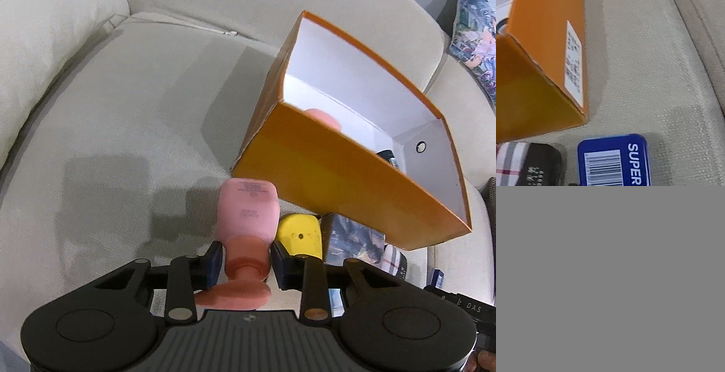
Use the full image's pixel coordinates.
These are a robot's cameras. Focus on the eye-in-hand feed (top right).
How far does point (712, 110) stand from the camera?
0.614ft

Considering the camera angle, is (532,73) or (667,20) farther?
(667,20)

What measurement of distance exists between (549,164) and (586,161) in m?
0.073

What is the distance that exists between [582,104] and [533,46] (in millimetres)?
70

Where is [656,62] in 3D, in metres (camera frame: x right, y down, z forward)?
(0.038, -0.026, 0.219)

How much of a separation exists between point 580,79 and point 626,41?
60 mm

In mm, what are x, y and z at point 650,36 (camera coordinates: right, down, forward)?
(36, -52, 235)

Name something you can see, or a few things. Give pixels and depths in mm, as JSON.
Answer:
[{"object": "plaid-and-black box", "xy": [530, 174], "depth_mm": 181}]

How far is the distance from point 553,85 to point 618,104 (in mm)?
63

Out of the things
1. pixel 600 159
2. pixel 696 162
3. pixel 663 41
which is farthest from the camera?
pixel 663 41

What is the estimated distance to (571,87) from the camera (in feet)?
0.625

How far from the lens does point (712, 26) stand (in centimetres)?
22.2

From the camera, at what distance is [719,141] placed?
0.174m

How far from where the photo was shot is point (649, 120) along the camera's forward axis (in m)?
0.195

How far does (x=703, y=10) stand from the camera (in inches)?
9.25

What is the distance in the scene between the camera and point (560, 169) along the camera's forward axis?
19.5 cm

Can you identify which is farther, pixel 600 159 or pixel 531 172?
pixel 531 172

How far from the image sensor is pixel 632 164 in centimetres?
12.4
